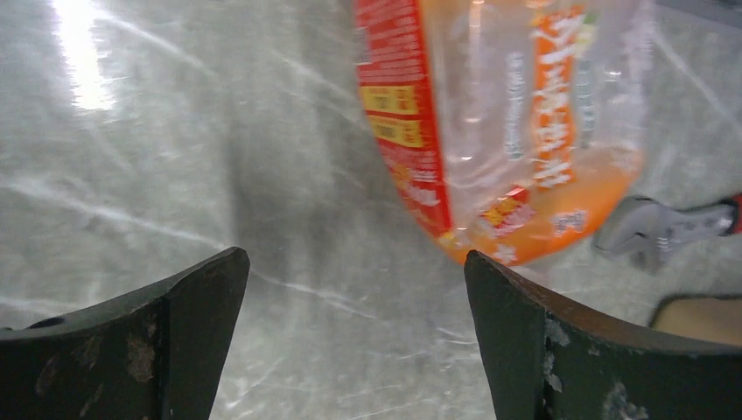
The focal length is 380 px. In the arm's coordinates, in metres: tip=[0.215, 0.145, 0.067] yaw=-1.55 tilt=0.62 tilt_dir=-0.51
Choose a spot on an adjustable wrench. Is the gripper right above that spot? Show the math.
Adjustable wrench: at (647, 229)
Going straight down, the gripper lands at: (321, 208)
Error right in the image ≈ 0.223 m
Error up in the image ≈ -0.033 m
Image right, in the arm's axes = (cos(yaw), sin(yaw)) = (cos(-1.55), sin(-1.55)) = (0.021, -1.000)
Image up, in the arm's axes = (-sin(yaw), cos(yaw)) = (1.000, 0.021)
Move = error right × image right + error up × image up = 0.223 × (0.021, -1.000) + (-0.033) × (1.000, 0.021) = (-0.028, -0.224) m
Target = tip + move = (0.215, 0.145) + (-0.028, -0.224) = (0.187, -0.079) m
Length of the move = √((-0.028)² + (-0.224)²) = 0.226 m
Lined up (within 0.02 m)? 0.226 ≥ 0.02, so no
